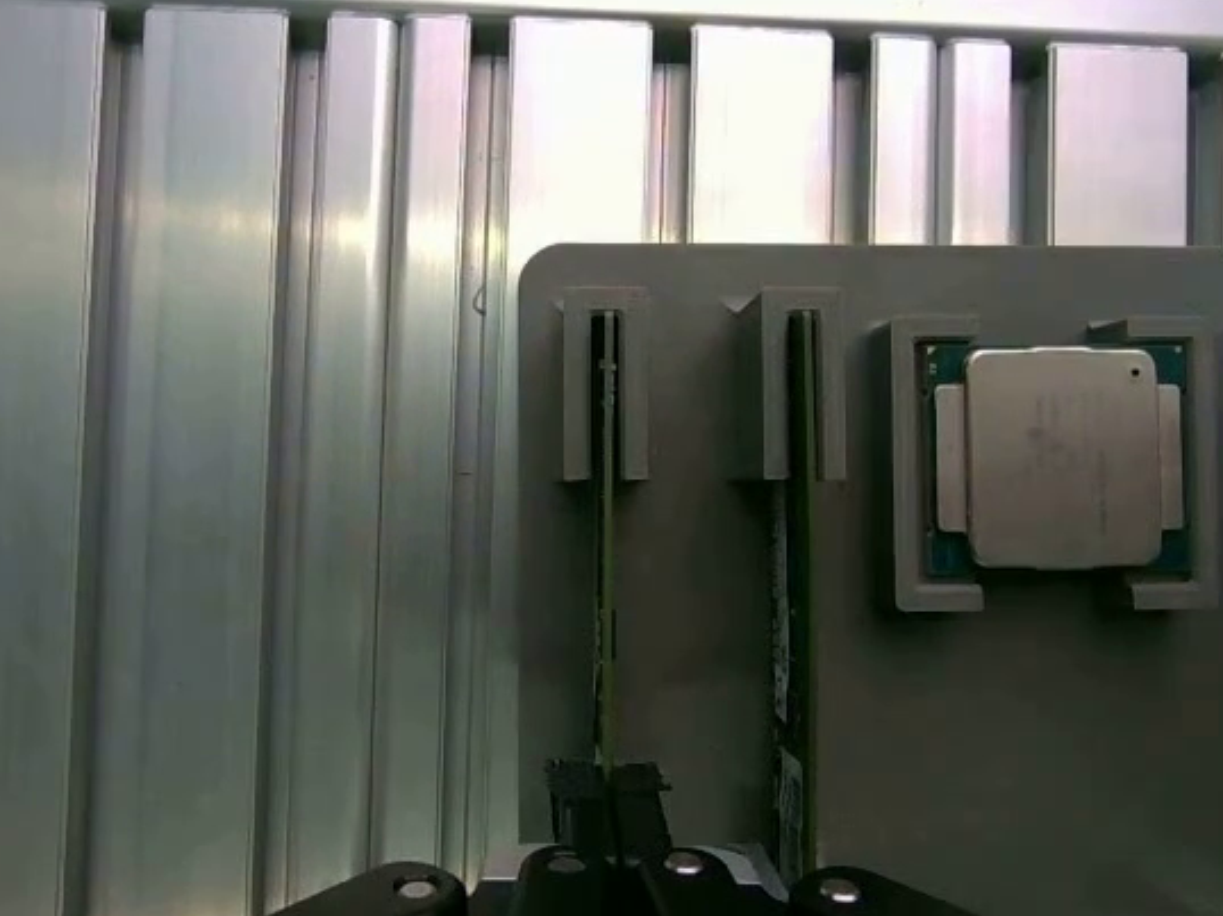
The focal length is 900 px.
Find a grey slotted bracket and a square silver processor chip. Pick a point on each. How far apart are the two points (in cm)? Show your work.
Grey slotted bracket: at (914, 592), depth ≈ 17.3 cm
Square silver processor chip: at (1060, 417), depth ≈ 17.2 cm
Difference in the image plane ≈ 4.4 cm
Depth difference = 17.3 - 17.2 = 0.1 cm
Distance = √(difference in the image plane² + depth difference²) = √(4.4² + 0.1²) = 4.4 cm
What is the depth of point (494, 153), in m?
0.195
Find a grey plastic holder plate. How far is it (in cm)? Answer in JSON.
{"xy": [1030, 753], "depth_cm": 18.3}
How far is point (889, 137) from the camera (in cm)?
19.6
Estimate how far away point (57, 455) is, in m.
0.188
